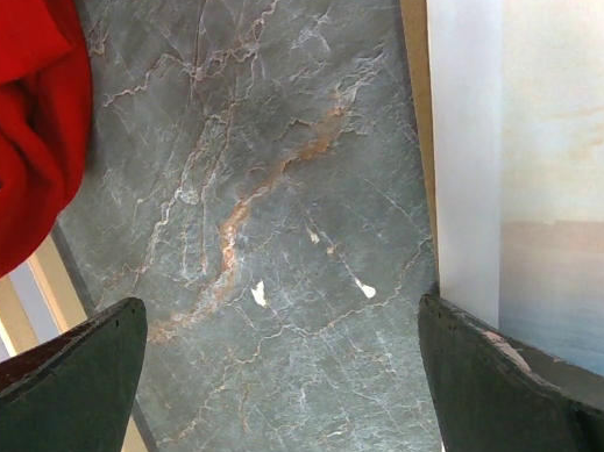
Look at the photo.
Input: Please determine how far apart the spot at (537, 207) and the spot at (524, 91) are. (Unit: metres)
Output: 0.027 metres.
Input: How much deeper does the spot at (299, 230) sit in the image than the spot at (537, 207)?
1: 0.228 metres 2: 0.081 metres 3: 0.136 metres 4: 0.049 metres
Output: 4
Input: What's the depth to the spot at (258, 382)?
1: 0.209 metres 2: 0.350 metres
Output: 1
